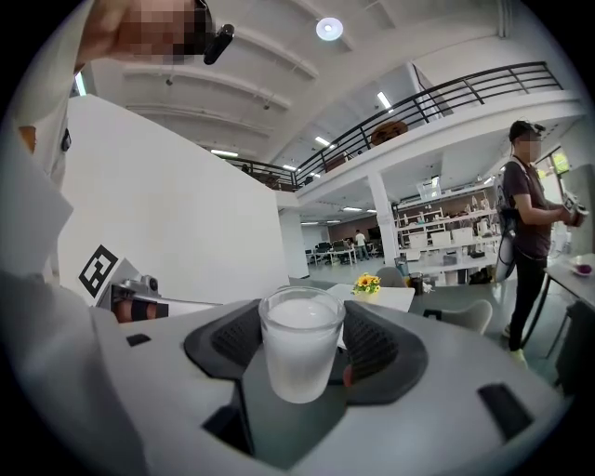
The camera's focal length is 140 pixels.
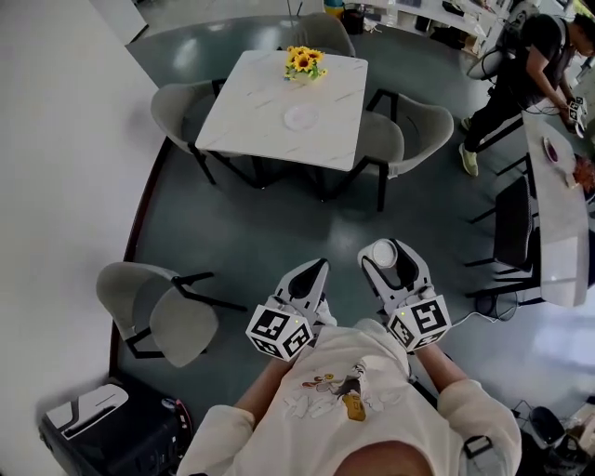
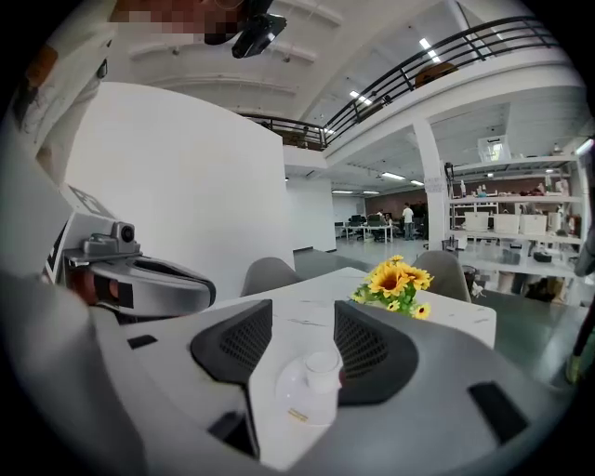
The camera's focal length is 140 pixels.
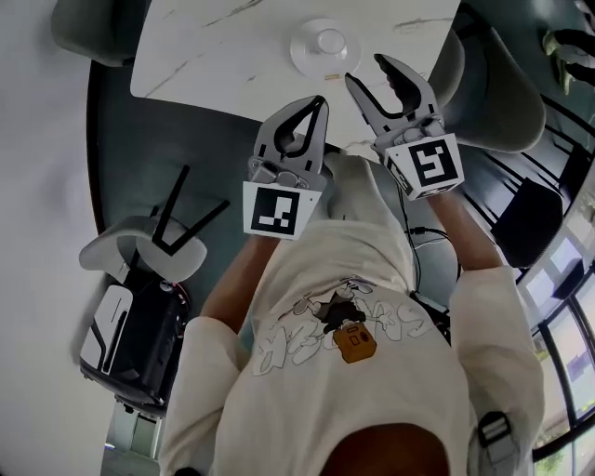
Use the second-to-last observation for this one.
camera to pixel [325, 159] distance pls Estimated at 3.34 metres.
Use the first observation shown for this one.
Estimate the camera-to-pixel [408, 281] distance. It's about 1.97 metres away.
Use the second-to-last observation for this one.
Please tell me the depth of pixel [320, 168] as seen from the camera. Roughly 3.36 metres from the viewpoint.
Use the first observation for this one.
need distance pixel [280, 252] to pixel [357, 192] About 3.63 metres.
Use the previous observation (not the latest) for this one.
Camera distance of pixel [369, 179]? Estimated at 5.10 metres.
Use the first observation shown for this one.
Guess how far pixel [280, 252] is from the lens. 1.84 metres or so.
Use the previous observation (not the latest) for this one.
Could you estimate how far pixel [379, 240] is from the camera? 5.59 metres, roughly.
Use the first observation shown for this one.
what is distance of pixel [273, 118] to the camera About 4.58 metres.
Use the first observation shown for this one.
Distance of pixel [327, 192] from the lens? Maybe 3.40 metres.
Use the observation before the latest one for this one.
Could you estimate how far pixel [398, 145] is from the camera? The depth is 2.42 metres.
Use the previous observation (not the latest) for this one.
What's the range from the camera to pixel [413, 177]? That's 4.44 metres.
